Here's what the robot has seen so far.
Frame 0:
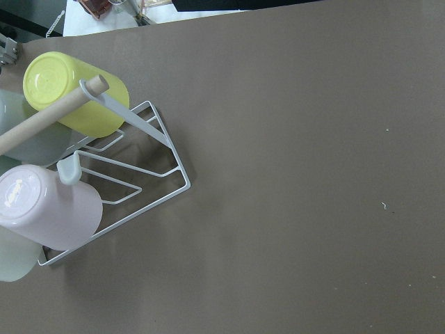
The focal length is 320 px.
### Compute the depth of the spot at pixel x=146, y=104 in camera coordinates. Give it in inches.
17 in from the camera.

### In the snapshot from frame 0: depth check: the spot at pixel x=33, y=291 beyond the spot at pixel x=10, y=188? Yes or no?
yes

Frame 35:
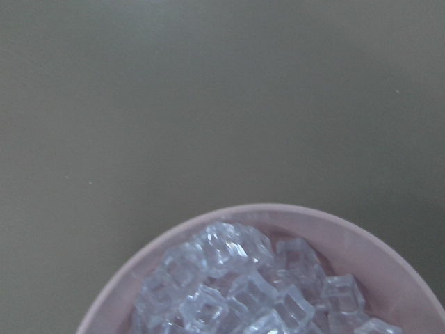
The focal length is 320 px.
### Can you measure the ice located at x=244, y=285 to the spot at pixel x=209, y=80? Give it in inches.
Somewhere around 7 in.

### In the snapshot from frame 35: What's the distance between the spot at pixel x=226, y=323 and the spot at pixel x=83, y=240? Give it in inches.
Estimated: 5 in.

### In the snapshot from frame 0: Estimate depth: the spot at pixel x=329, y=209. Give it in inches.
I'd estimate 14 in.

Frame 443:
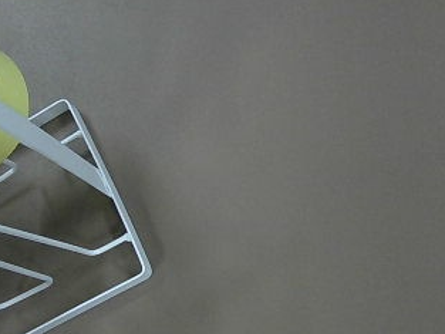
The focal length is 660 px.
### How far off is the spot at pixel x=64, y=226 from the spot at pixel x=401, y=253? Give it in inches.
About 8 in apart.

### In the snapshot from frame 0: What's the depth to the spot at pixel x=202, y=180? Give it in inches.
Its depth is about 16 in.

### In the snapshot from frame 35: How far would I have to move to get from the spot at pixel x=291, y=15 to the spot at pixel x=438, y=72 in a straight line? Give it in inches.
It comes to 6 in.

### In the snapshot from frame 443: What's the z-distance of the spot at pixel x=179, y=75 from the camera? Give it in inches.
It's about 17 in away.

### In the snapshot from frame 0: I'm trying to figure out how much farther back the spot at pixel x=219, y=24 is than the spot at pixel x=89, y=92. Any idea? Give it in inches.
7 in.

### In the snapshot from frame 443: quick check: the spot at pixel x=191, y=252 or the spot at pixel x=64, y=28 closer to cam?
The nearer one is the spot at pixel x=191, y=252.

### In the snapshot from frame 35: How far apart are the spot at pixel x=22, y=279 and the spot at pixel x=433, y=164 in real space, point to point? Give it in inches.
It comes to 14 in.

